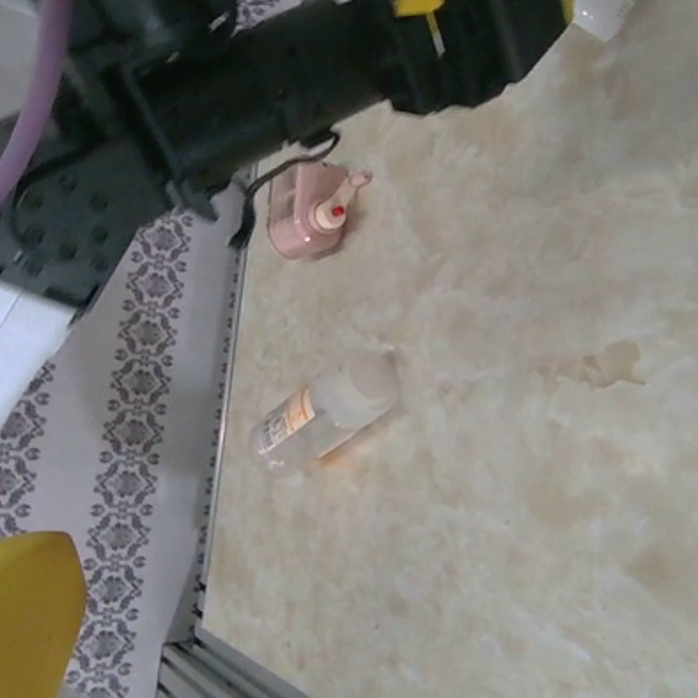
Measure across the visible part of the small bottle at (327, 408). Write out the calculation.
True size ≈ 6.0 cm
Endpoints: (307, 383), (352, 439)
Apparent size = √((352 - 307)² + (439 - 383)²) = 72 px
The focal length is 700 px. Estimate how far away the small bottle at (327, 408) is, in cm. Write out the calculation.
Depth = focal length × true size / apparent size = 700 × 6.0 / 72 = 58.3 cm
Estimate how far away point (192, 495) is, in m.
0.863
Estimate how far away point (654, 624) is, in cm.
36.7
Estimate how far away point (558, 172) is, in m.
0.475
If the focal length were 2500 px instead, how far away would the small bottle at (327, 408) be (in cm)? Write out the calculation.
Depth = focal length × true size / apparent size = 2500 × 6.0 / 72 = 208.3 cm
